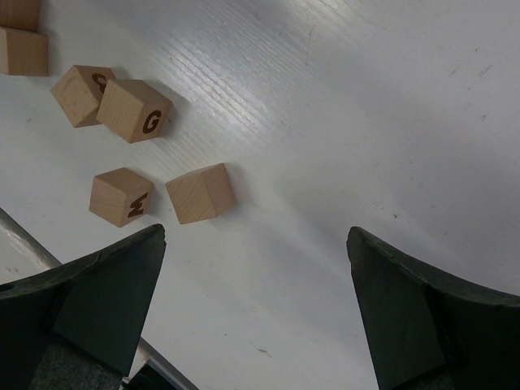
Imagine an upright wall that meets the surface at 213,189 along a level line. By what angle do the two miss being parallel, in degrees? 4 deg
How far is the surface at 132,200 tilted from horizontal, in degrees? 88 deg
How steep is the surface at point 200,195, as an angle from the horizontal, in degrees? 1 deg
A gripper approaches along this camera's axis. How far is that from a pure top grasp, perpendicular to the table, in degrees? 27 deg
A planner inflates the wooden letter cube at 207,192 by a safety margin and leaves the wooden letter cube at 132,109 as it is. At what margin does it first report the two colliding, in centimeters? 3.3 cm
